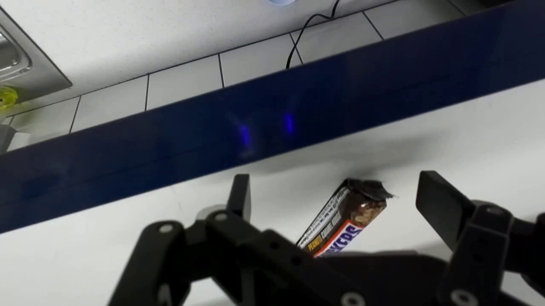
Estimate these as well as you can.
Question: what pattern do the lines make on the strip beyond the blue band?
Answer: a row of rectangular tiles

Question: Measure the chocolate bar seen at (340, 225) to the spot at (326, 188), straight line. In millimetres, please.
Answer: 30

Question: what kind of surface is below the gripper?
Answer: it's a smooth, plain white surface.

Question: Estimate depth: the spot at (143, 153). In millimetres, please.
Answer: 204

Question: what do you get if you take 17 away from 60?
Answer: 43

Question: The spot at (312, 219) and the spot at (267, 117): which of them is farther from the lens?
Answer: spot at (312, 219)

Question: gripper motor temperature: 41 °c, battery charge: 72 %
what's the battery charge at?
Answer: the battery charge is at 72 %.

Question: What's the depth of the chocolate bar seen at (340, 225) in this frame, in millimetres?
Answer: 222

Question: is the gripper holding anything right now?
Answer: it doesn't look like it, the jaws are open with a snickers bar lying between them.

